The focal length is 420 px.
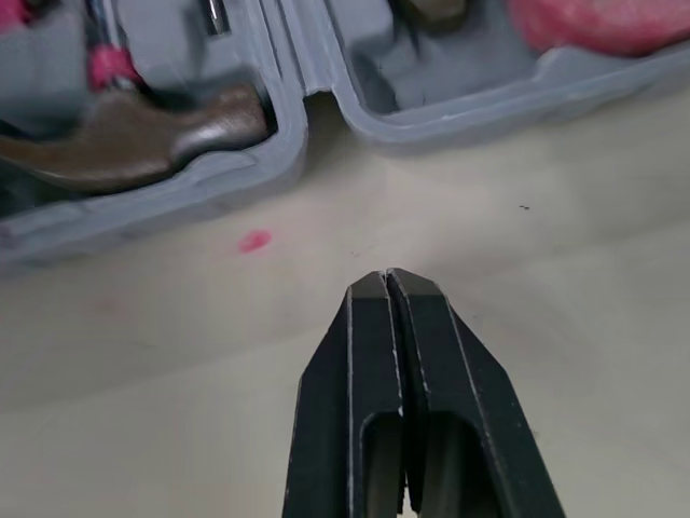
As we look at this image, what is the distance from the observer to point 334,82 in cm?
10.5

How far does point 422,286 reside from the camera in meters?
0.090

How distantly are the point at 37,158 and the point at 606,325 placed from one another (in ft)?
0.500

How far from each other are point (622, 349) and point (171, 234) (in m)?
0.126

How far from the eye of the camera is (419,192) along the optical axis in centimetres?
11.7

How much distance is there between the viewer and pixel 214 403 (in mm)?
111

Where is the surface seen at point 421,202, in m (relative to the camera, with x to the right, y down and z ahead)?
(0.021, -0.016, 0.117)

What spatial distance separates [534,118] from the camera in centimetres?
10.8

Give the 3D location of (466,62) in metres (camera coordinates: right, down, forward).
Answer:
(0.033, -0.053, 0.111)

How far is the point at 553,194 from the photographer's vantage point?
114 mm

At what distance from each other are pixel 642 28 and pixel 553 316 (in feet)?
0.239

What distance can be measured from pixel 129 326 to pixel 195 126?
58 mm

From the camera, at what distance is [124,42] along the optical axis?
0.379 feet

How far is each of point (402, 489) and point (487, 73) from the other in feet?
0.331

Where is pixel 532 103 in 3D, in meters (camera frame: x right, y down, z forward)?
(0.047, -0.039, 0.103)

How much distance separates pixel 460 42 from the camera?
0.367 feet

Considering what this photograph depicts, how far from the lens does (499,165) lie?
4.58 inches

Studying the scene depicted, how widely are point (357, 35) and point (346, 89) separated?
0.017 meters
